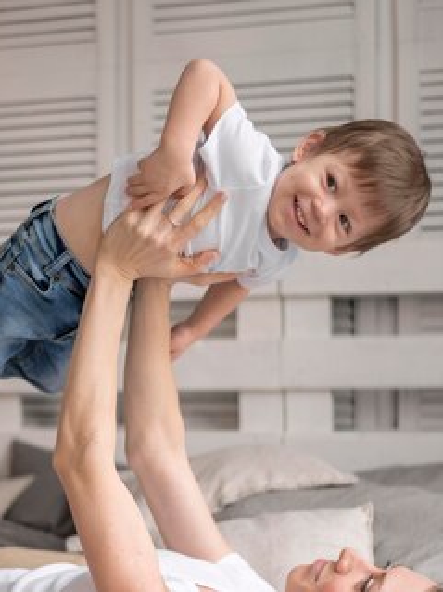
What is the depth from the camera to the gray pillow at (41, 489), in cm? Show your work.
Edges: (40, 446), (40, 530)
Physical span parallel to the image plane ≈ 18.8 cm
Span in pixels = 530 - 446 = 84 px
Focal length ≈ 1300 px
Depth = focal length × physical span / span in pixels = 1300 × 18.8 / 84 = 291.0 cm
